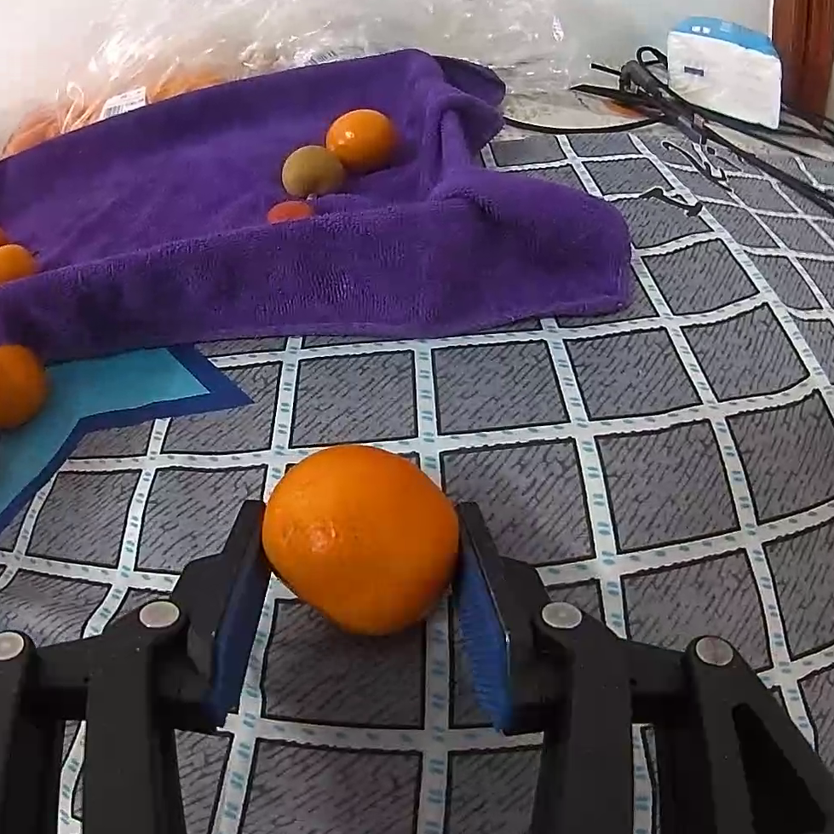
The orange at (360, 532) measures 1.5 in across.
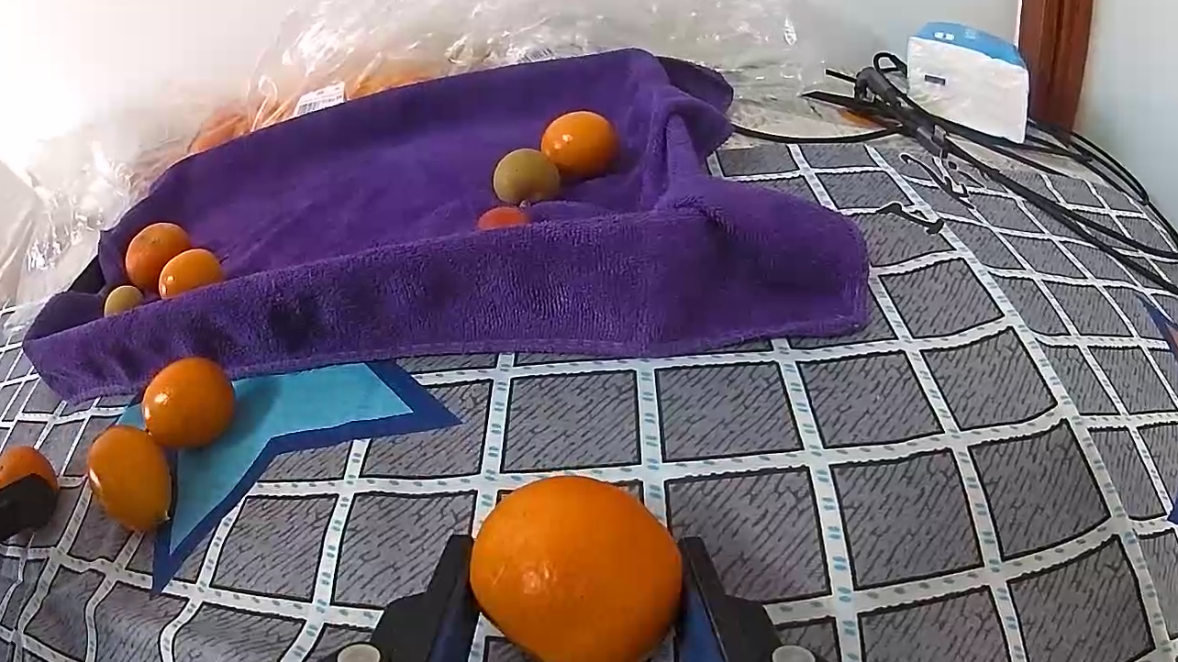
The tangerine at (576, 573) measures 1.5 in across.
